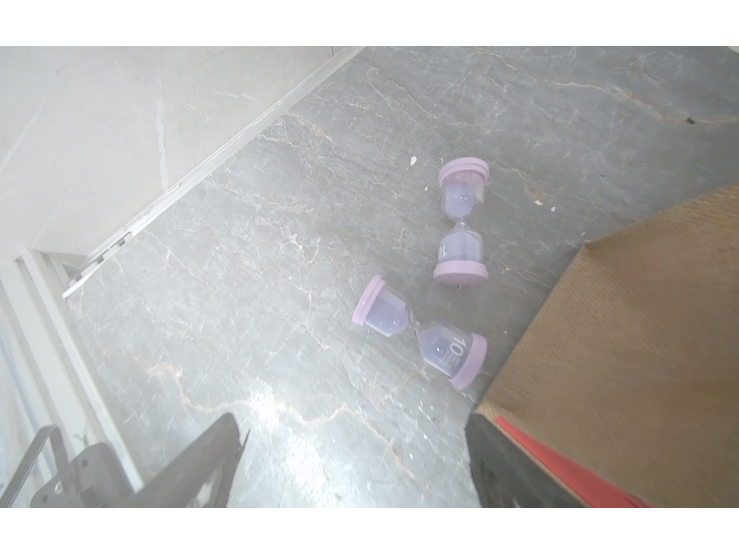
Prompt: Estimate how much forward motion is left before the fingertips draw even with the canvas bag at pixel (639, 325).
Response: It's 7.7 cm.

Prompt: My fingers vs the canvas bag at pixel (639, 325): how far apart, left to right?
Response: Maybe 18.4 cm to the right.

